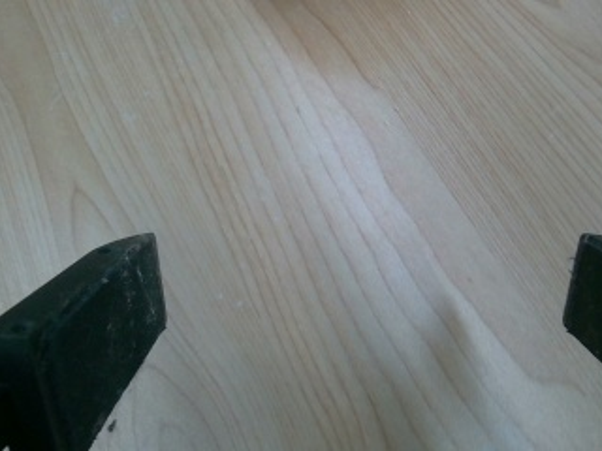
Not the pixel distance, the real one: how far is the spot at (89, 282) from the spot at (405, 361)?
A) 0.068m B) 0.104m
B)
How far away does the spot at (89, 282) sit from the point where this was shot?
A) 0.150m B) 0.072m
B)
Of the two, the spot at (166, 104) and the spot at (523, 171), which is closest to the camera?
A) the spot at (166, 104) B) the spot at (523, 171)
B)
How far is the spot at (456, 279) from me, looking through this camera?
A) 0.263m B) 0.145m
B)
If I'm looking through this camera, how far away is the spot at (501, 89)?
A) 0.355m B) 0.166m
B)
Tell me the distance from the viewpoint to the spot at (405, 361).
A) 0.359m B) 0.223m C) 0.086m D) 0.138m
D)
